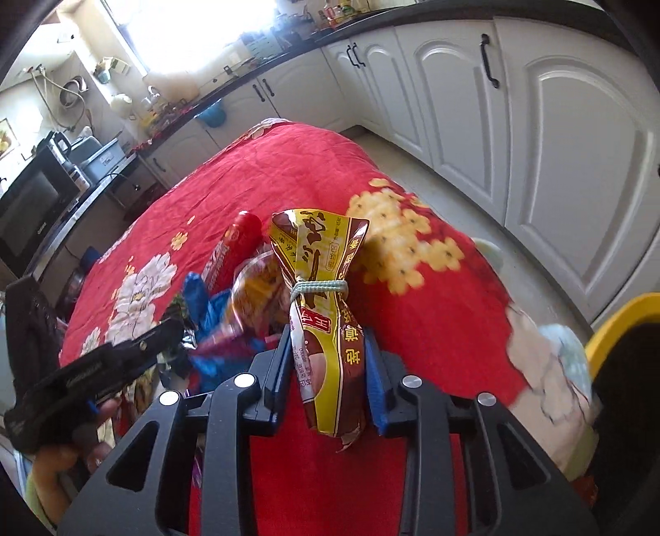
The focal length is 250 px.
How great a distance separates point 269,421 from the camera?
0.217 feet

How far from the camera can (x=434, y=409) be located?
0.210 feet

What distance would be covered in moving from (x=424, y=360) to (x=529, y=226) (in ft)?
2.120

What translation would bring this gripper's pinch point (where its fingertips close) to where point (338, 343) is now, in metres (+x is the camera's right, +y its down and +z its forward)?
(0.003, -0.006, -0.025)

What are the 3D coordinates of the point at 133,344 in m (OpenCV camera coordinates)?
(-0.130, 0.050, 0.127)

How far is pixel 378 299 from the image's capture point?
134mm

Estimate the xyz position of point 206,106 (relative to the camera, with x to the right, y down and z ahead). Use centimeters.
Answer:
(-70.6, -94.9, 111.7)

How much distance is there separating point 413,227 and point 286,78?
4.950 ft

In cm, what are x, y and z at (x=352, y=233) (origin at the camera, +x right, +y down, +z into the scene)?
(1.3, -2.0, 13.8)

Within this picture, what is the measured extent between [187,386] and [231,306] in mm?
86

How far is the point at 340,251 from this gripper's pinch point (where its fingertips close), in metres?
0.047

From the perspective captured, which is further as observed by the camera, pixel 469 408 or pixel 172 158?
pixel 172 158

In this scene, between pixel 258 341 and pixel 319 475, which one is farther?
pixel 258 341

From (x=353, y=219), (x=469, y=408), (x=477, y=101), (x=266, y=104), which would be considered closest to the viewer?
(x=469, y=408)

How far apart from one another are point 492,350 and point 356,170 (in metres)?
0.175

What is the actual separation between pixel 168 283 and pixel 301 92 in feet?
4.744

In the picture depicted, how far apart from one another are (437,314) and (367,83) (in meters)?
1.212

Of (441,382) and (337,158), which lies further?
(337,158)

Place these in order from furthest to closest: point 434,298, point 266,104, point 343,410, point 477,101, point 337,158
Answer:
1. point 266,104
2. point 477,101
3. point 337,158
4. point 434,298
5. point 343,410

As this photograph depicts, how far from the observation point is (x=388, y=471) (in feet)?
0.275

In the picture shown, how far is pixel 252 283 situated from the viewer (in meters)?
0.143

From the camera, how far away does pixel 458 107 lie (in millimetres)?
518

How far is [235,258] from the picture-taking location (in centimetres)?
19.2

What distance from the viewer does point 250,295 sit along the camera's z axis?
0.459ft

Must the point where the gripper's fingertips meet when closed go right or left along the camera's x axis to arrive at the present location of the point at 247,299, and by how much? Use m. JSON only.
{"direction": "left", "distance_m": 0.047}

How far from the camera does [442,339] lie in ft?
0.348

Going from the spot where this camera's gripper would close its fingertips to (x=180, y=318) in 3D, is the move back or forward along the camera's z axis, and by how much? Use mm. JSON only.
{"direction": "forward", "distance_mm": 36}
